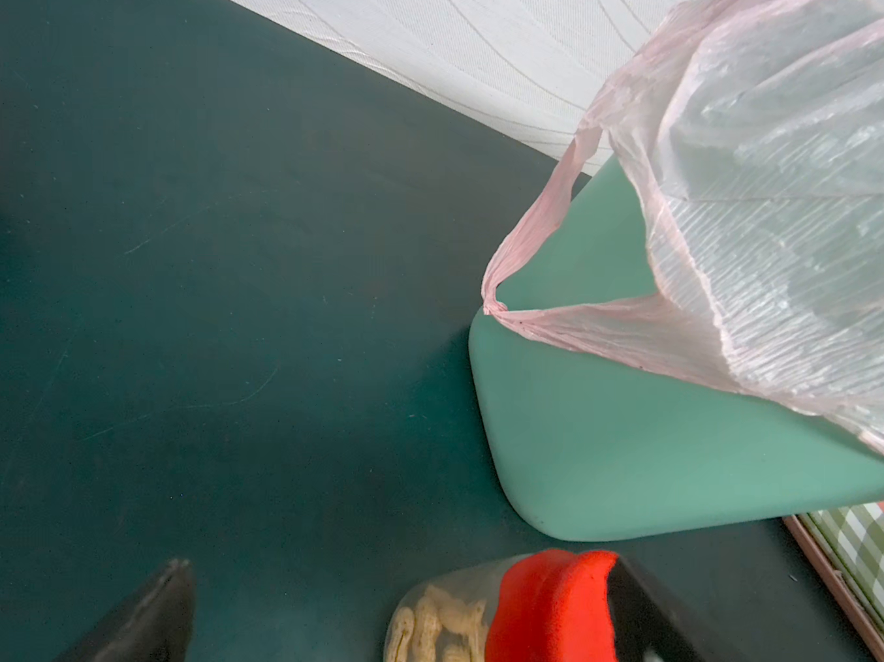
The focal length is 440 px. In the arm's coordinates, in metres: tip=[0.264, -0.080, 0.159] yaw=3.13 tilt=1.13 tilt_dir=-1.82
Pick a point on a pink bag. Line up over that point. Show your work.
Pink bag: pixel (830, 167)
Going straight down, the gripper lands at: (257, 630)
Offset right in the picture ≈ 0.105 m
Offset up in the picture ≈ 0.101 m
Picture right, in the arm's axes = (cos(yaw), sin(yaw)) = (cos(3.13), sin(3.13)) = (-1.000, 0.012)
Picture up, in the arm's axes = (-sin(yaw), cos(yaw)) = (-0.012, -1.000)
Move = offset right * picture right + offset up * picture up = 0.105 * (-1.000, 0.012) + 0.101 * (-0.012, -1.000) = (-0.106, -0.100) m
Goal = tip + move = (0.264, -0.080) + (-0.106, -0.100) = (0.158, -0.180) m
Distance to move = sqrt((-0.106)^2 + (-0.100)^2) = 0.146 m
Already lined up (within 0.02 m)? 0.146 >= 0.02, so no
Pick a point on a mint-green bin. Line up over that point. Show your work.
Mint-green bin: pixel (625, 450)
Going straight down, the gripper lands at: (257, 630)
Offset right in the picture ≈ 0.147 m
Offset up in the picture ≈ 0.070 m
Picture right, in the arm's axes = (cos(yaw), sin(yaw)) = (cos(3.13), sin(3.13)) = (-1.000, 0.012)
Picture up, in the arm's axes = (-sin(yaw), cos(yaw)) = (-0.012, -1.000)
Move = offset right * picture right + offset up * picture up = 0.147 * (-1.000, 0.012) + 0.070 * (-0.012, -1.000) = (-0.148, -0.068) m
Goal = tip + move = (0.264, -0.080) + (-0.148, -0.068) = (0.116, -0.148) m
Distance to move = sqrt((-0.148)^2 + (-0.068)^2) = 0.163 m
Already lined up (within 0.02 m)? 0.163 >= 0.02, so no
